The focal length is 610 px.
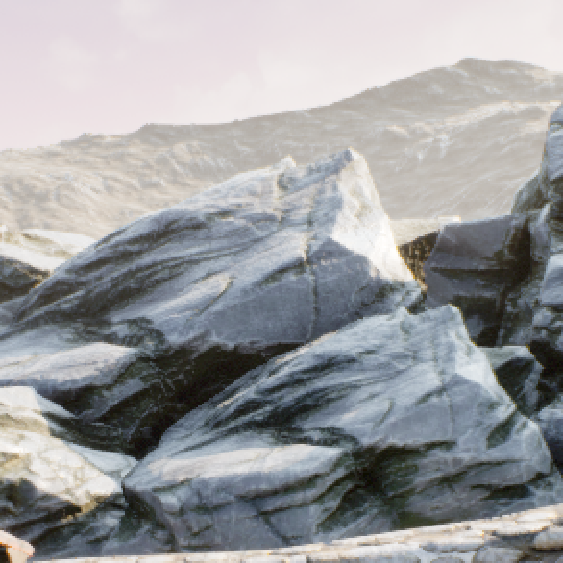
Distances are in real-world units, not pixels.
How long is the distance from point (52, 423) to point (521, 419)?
864 centimetres

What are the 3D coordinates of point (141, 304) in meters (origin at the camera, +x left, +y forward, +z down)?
(3.88, 16.78, 0.70)

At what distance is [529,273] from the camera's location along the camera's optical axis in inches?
619

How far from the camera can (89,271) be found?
19.3 m

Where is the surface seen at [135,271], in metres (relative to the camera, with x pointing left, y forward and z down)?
(4.28, 17.92, -0.19)

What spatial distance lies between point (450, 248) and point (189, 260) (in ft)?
23.4

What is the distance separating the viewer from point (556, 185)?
14215 mm

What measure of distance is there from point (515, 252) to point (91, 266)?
12277 millimetres

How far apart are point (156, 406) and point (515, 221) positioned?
31.3 feet

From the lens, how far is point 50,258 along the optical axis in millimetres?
25123

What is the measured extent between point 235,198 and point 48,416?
9.70 metres

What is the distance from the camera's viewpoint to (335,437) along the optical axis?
9.05m

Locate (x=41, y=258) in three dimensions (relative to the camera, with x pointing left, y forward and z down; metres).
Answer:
(9.68, 24.60, -0.81)

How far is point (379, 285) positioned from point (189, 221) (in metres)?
6.92

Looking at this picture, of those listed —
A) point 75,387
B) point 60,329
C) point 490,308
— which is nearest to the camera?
point 75,387

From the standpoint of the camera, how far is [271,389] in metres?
11.2

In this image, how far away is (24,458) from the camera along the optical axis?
10.5 meters

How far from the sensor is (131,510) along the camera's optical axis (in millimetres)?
10172

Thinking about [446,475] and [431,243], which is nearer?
[446,475]

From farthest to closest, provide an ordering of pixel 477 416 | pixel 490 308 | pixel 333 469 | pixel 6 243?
1. pixel 6 243
2. pixel 490 308
3. pixel 477 416
4. pixel 333 469

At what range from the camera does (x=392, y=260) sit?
608 inches

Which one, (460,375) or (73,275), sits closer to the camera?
(460,375)

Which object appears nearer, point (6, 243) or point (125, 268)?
point (125, 268)
